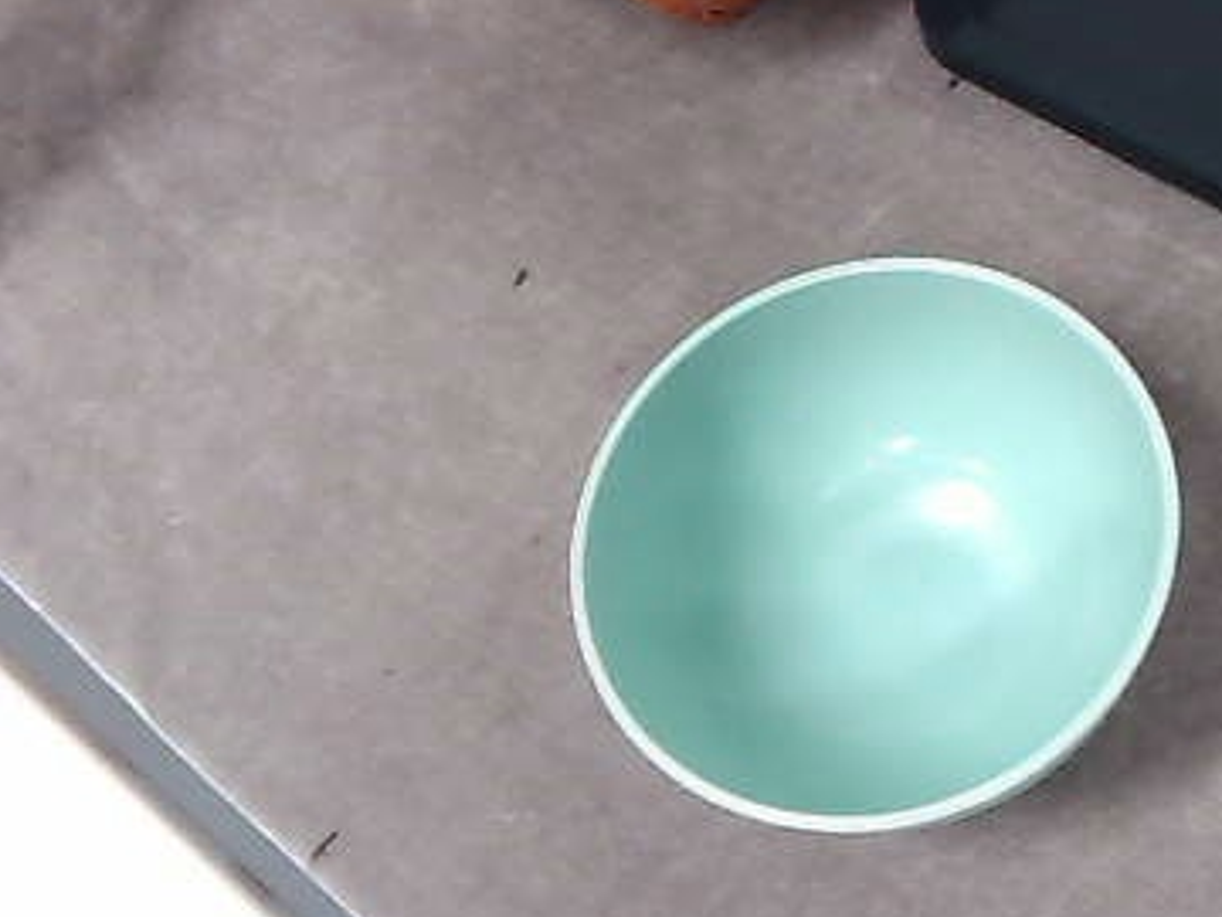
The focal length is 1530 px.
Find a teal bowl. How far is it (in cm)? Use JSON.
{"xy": [874, 565], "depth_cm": 35.4}
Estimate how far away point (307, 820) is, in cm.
37.9
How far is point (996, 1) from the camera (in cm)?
39.0
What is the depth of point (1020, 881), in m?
0.325
